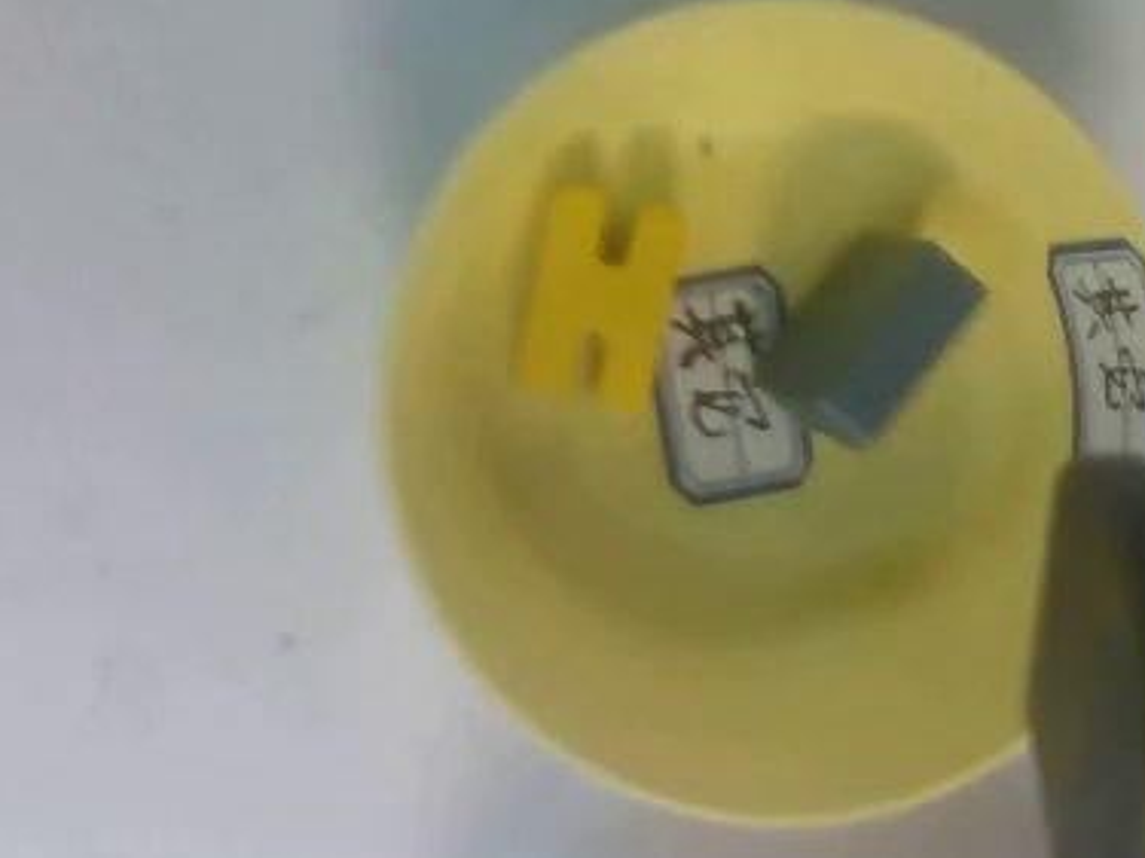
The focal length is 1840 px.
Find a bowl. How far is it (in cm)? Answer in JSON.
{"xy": [767, 630], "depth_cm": 31.9}
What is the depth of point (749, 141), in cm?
31.7
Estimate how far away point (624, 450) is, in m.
0.320
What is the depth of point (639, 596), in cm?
31.7
